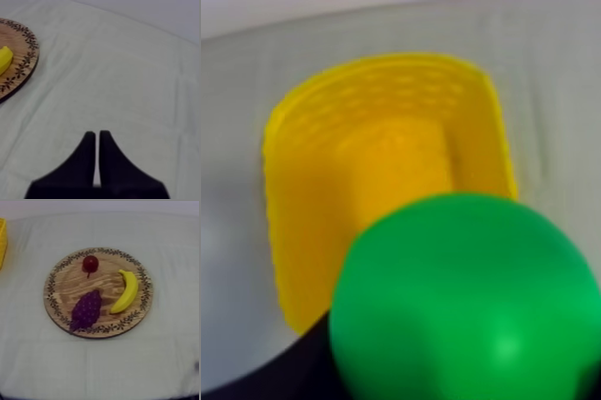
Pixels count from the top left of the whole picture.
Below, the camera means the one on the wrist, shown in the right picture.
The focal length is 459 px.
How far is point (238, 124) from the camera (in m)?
0.464
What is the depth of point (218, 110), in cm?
46.6
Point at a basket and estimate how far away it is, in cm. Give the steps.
Location: (312, 236)
Edge pixels: (269, 229), (494, 87)
Size in pixels = √((494 − 269)² + (229 − 87)²) = 266 px
Real size ≈ 20.5 cm
Distance = focal length × real size ÷ size in pixels = 459 × 20.5 ÷ 266 = 35.4 cm
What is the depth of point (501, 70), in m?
0.470
